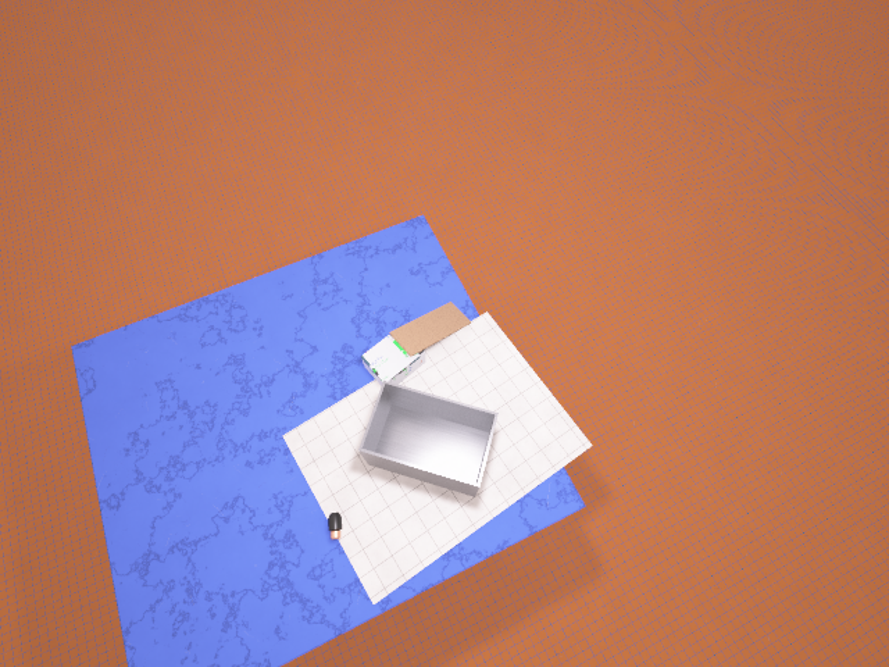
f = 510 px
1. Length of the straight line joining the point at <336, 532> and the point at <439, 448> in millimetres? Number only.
207
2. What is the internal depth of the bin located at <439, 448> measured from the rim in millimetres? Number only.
110
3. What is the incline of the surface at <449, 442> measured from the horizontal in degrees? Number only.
0
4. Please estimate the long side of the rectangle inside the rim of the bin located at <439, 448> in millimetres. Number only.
175
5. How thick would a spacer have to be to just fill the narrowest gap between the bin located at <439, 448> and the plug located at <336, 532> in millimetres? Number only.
86
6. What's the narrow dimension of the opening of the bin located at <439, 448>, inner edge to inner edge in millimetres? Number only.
104
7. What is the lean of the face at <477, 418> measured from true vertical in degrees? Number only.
0
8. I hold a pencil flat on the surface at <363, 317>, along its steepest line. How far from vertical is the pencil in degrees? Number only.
90
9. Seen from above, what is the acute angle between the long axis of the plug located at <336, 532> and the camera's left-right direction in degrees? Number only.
83
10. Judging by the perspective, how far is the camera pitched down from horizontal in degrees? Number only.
65
